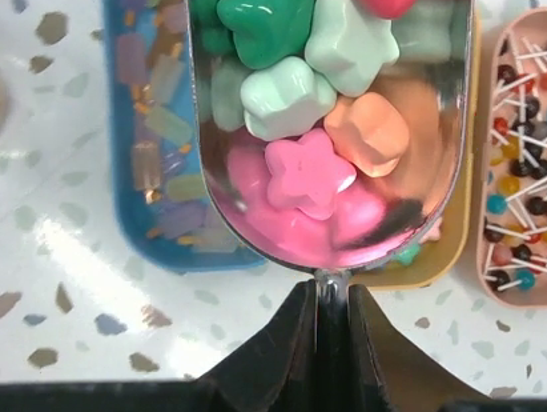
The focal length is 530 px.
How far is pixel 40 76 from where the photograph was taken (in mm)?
313

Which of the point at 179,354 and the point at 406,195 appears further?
the point at 179,354

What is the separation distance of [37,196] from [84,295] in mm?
64

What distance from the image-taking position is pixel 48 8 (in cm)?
31.0

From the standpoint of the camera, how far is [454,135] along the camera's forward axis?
0.381 ft

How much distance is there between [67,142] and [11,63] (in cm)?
5.0

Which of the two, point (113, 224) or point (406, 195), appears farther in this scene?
point (113, 224)

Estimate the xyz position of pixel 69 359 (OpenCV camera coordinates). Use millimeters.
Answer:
(-123, 94, 331)

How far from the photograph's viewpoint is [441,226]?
1.107ft

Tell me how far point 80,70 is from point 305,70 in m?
0.238

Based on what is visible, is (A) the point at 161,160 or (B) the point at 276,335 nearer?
(B) the point at 276,335

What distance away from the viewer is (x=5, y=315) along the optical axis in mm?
324

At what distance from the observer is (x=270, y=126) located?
4.65 inches

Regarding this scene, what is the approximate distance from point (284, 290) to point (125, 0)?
193 mm

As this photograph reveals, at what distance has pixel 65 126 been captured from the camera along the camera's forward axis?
0.318 m

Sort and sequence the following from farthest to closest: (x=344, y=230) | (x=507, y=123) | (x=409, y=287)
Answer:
(x=507, y=123) → (x=409, y=287) → (x=344, y=230)

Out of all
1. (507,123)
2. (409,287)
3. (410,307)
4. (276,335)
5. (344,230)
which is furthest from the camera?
(410,307)

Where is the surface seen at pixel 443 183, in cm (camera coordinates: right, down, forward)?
(3.9, -0.5, 11.8)

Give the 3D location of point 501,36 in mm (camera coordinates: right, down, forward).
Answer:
(135, -101, 301)

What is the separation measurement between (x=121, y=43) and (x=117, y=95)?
0.099 feet

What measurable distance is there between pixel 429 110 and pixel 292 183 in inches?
1.38

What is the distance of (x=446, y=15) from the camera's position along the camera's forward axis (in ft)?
0.365

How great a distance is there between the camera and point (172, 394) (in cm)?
3.5
